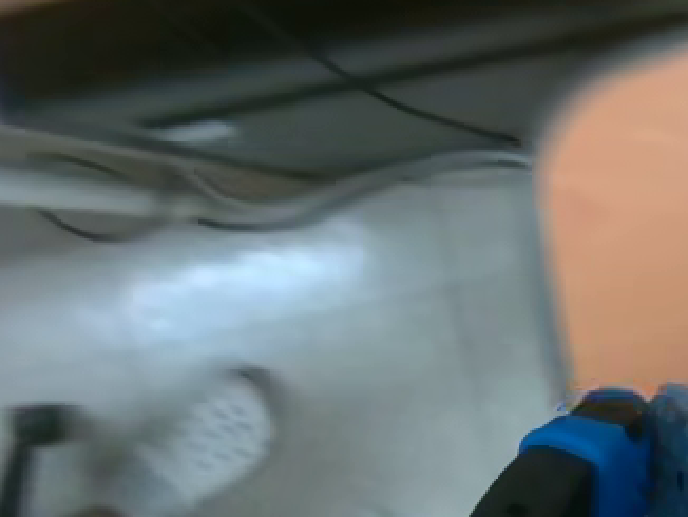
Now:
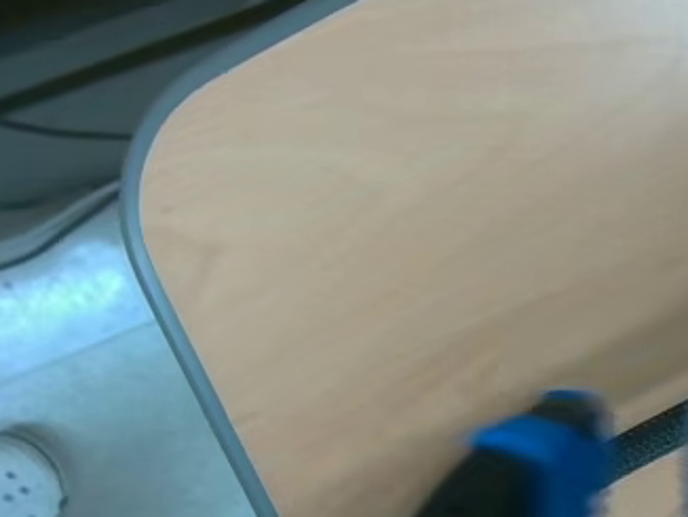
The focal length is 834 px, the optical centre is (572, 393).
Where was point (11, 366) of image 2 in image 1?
[260, 314]
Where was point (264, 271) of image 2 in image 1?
[631, 236]
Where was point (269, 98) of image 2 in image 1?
[673, 91]
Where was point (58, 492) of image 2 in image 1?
[270, 435]
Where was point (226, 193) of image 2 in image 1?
[617, 164]
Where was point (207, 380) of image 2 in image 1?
[557, 321]
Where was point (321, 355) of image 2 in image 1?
[659, 319]
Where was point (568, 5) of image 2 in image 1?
out of view
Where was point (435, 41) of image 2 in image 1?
out of view
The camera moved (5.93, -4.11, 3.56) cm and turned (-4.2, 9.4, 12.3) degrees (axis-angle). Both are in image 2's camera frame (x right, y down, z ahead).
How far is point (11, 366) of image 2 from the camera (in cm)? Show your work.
Same point in image 1: (260, 314)
Lens distortion: too large to triangulate
Depth by eye: about 101.1 cm
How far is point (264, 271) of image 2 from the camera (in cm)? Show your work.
Same point in image 1: (631, 236)
Lens distortion: small
With the camera's turn undone = (631, 236) rotated by (4.2, -9.4, -12.3) degrees = (452, 177)
Parallax in x = 452 - 264 = 188 px
Pixels from centre = 452 - 572 = -120 px
Depth = (focal length * move right - pixels from centre * move ahead) / parallax = (834 * 5.93 - (-120) * 3.56) / 188 = (4945.62 - (-427.2)) / 188 = 5372.82 / 188 = 28.6 cm
